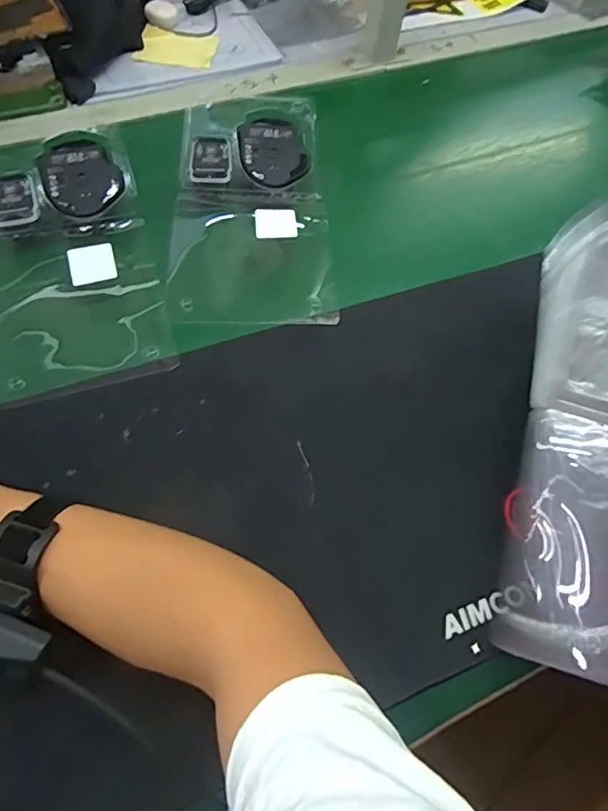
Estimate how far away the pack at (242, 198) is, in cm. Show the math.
Endpoints: (252, 99), (252, 329)
True span ≈ 24.4 cm
Span in the image = 329 - 99 = 230 px
Focal length ≈ 520 px
Distance from the camera = focal length · true span / span in the image = 520 · 24.4 / 230 = 55.2 cm
